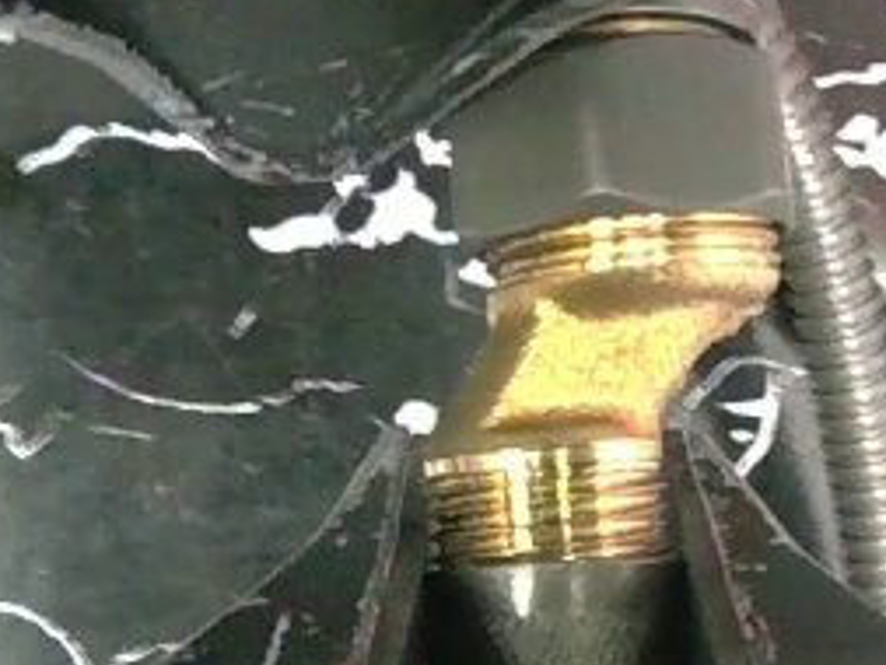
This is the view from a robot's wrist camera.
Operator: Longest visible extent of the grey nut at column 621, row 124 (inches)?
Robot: It comes to about 1.1 inches.
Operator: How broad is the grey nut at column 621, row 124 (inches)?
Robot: About 0.5 inches, judging by the image.
